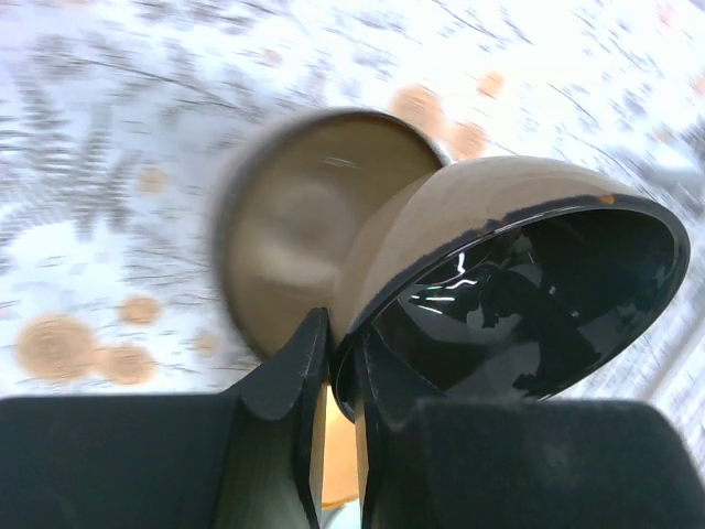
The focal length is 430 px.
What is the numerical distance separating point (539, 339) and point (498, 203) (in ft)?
0.312

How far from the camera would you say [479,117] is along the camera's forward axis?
0.913 ft

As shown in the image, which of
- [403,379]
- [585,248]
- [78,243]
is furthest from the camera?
[78,243]

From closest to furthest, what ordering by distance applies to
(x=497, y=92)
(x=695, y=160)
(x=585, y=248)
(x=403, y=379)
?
(x=403, y=379) < (x=585, y=248) < (x=497, y=92) < (x=695, y=160)

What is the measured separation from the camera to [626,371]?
0.372 metres

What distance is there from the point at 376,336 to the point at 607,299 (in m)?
0.093

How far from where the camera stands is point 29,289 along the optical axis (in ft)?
0.821

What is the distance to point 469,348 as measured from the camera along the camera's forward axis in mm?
176

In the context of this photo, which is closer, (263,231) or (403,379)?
(403,379)

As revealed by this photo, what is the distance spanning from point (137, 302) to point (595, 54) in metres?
0.337

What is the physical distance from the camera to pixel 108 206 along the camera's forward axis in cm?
24.7

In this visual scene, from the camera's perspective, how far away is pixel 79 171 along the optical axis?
238 millimetres

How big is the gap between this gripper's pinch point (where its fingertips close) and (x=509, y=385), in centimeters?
7.8

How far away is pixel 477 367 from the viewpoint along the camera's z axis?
17.5 centimetres

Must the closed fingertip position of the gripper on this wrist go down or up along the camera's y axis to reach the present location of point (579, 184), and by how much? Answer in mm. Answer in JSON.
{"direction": "up", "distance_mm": 37}

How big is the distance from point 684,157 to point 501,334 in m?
0.265

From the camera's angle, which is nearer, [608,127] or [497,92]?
[497,92]

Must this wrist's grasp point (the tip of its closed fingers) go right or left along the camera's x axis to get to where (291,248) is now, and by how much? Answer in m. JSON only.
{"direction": "left", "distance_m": 0.031}

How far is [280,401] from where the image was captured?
7.3 centimetres

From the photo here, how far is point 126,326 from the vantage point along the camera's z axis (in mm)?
269

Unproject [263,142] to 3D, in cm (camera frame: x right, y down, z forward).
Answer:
(-4.7, -7.4, 25.3)

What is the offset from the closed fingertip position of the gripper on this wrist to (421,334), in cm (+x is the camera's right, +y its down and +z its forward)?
(3.2, 0.8, 2.3)

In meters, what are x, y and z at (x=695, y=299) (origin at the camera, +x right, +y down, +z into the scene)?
(0.301, 0.026, 0.365)

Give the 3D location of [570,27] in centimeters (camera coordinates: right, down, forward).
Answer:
(14.5, -15.5, 27.4)

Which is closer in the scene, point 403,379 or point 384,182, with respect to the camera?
point 403,379

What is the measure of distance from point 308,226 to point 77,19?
0.525ft

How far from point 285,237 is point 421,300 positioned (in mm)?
116
